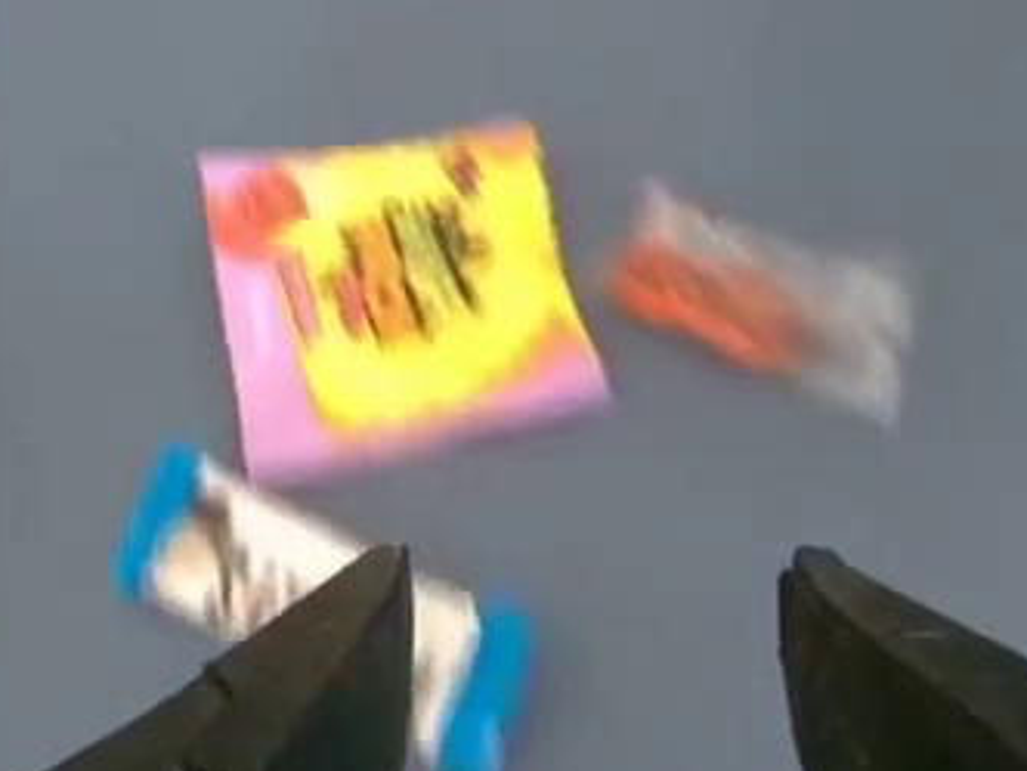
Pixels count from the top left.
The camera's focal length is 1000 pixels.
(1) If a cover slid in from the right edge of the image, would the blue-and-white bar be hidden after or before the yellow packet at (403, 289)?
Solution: after
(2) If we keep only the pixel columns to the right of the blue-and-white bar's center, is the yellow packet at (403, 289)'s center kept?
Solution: yes
